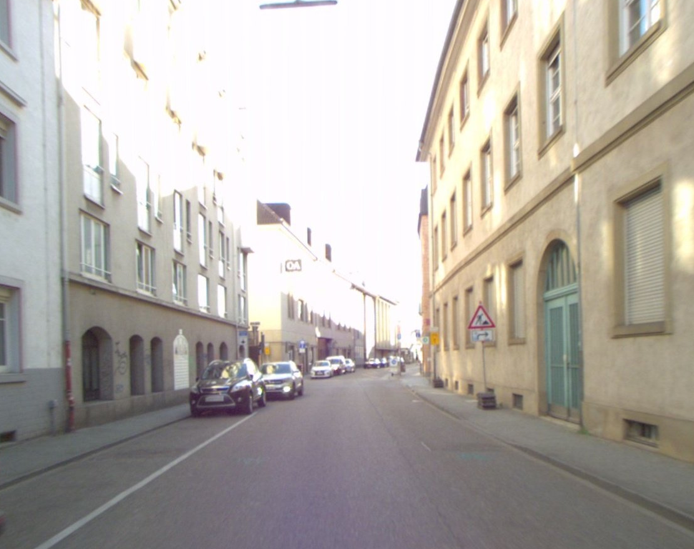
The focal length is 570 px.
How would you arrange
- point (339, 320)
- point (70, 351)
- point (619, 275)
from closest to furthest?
1. point (619, 275)
2. point (70, 351)
3. point (339, 320)

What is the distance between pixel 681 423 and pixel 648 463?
941mm

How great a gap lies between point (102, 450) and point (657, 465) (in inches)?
382

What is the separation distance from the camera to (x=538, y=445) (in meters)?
10.2

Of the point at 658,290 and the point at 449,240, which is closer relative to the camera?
the point at 658,290

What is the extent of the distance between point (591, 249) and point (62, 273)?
35.0ft

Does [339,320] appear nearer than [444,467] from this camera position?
No

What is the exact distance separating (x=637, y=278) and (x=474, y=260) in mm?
11119

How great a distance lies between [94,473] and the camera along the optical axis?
8.61 meters

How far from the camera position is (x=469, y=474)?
792 centimetres

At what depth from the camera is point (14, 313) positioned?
10.5 meters

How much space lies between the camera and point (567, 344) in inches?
478

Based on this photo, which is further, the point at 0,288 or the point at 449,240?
the point at 449,240

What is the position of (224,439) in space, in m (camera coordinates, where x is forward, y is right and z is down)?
(12.07, -2.72, 3.64)

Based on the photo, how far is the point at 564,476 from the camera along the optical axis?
25.0ft

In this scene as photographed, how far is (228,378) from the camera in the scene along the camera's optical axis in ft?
63.0

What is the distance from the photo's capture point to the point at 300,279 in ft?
174

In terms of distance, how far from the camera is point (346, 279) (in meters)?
75.5

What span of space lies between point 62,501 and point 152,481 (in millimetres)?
1342

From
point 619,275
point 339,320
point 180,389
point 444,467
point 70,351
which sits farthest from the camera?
point 339,320

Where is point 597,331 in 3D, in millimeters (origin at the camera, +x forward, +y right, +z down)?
(10061, 4376, 1032)

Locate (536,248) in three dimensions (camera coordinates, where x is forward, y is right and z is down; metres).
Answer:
(13.67, 4.41, -0.51)

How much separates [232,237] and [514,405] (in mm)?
18858
